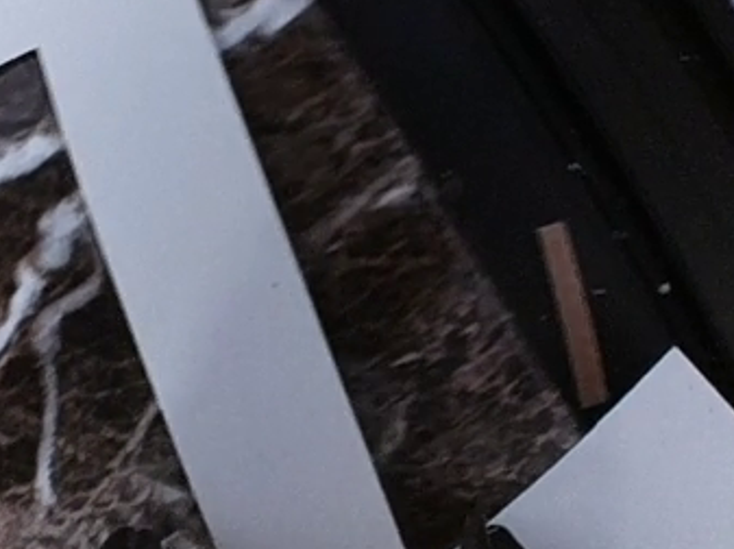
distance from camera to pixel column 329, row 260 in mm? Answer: 99
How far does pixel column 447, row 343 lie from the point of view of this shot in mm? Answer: 99
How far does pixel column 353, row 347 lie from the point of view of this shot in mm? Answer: 100
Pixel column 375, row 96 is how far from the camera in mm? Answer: 96
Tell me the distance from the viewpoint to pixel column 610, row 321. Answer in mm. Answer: 99
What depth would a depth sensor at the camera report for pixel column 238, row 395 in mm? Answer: 102
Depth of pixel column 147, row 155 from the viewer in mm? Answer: 99
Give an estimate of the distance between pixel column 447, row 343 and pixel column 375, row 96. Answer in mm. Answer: 34
